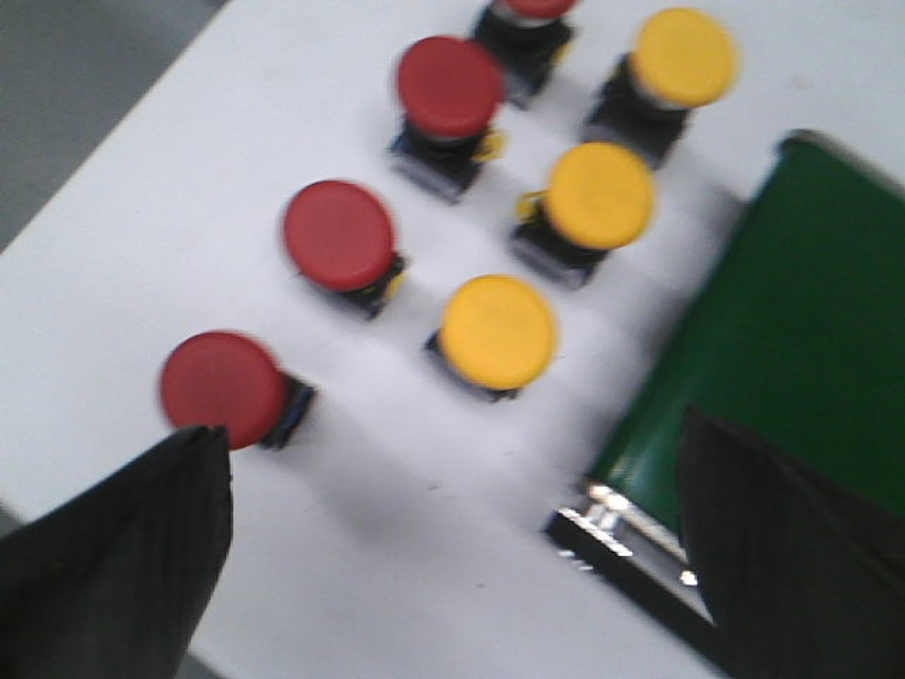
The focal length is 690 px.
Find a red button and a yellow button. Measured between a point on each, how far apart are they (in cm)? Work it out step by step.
Red button: pixel (447, 78), depth ≈ 24.1 cm
Yellow button: pixel (498, 331), depth ≈ 22.4 cm
Offset across the image ≈ 8.9 cm
Depth offset = 24.1 - 22.4 = 1.7 cm
Straight-line distance = √(offset across the image² + depth offset²) = √(8.9² + 1.7²) = 9.1 cm
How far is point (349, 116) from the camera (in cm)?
31.4
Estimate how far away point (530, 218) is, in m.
0.275
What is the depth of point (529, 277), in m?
0.306
